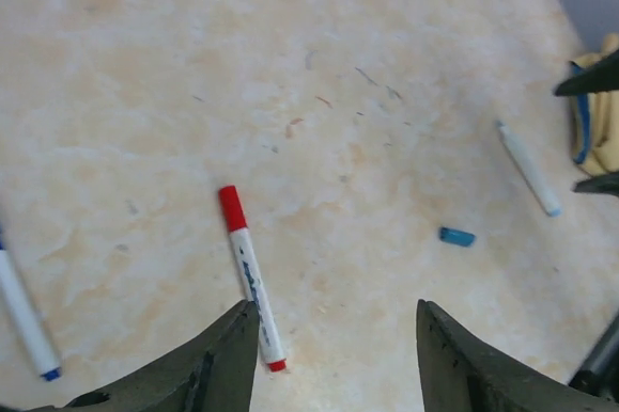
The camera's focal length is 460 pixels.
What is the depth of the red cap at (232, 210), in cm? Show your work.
Actual size ≈ 3.0 cm
Endpoints: (225, 186), (238, 229)
Apparent size = √((238 − 225)² + (229 − 186)²) = 45 px
Depth = focal length × actual size ÷ apparent size = 460 × 3.0 ÷ 45 = 30.7 cm
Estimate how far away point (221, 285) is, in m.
0.29
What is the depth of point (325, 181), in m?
0.35
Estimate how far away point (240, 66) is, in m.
0.34
